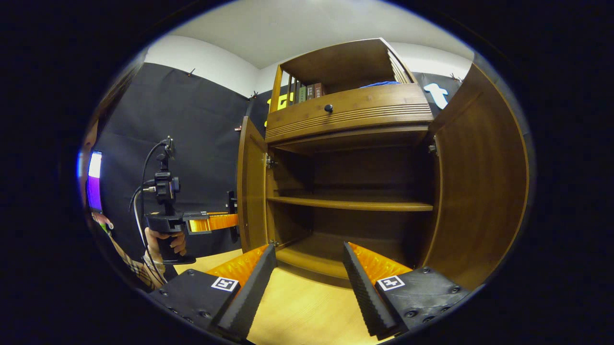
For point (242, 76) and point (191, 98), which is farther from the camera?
point (242, 76)
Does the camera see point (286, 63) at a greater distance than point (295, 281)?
yes
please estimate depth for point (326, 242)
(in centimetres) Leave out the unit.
72.0
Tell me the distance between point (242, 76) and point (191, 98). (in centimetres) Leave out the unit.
102.0
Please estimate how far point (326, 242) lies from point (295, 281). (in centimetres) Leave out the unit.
29.6
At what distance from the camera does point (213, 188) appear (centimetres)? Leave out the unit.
94.5
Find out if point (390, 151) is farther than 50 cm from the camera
yes
